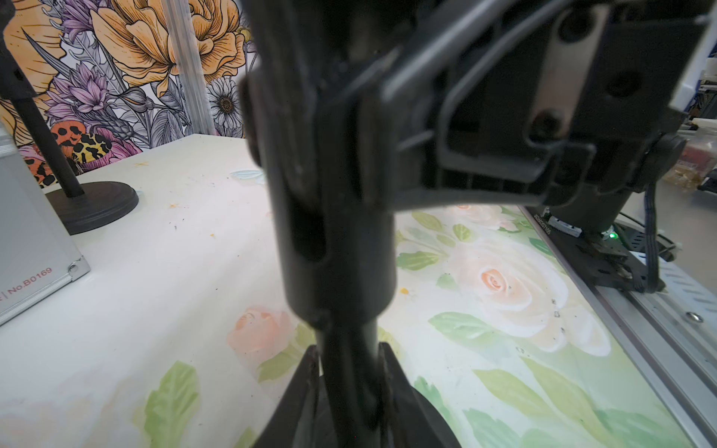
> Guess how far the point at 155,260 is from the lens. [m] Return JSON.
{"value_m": 0.263}
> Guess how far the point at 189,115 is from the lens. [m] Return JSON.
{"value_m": 0.671}
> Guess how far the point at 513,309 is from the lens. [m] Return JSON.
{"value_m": 0.225}
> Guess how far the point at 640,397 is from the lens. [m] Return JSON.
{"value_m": 0.169}
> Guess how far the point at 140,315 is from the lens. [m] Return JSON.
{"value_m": 0.208}
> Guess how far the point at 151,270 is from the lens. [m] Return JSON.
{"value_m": 0.252}
